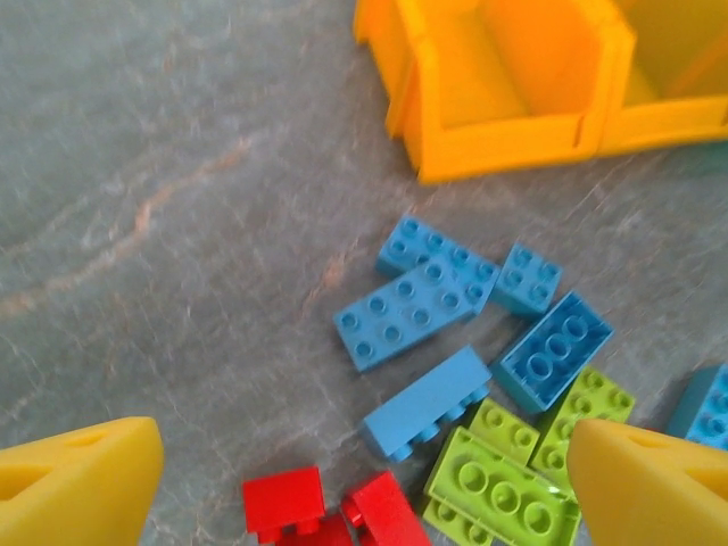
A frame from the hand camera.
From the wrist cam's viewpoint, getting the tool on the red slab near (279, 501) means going down.
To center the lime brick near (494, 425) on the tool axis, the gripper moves 62 mm to the right and 86 mm down.
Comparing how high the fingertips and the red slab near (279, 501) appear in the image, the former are higher.
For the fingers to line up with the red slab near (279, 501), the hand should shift 34 mm to the left.
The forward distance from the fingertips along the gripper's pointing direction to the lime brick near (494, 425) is 91 mm.
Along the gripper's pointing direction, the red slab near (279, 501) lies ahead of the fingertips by 53 mm.
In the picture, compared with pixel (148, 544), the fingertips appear higher.
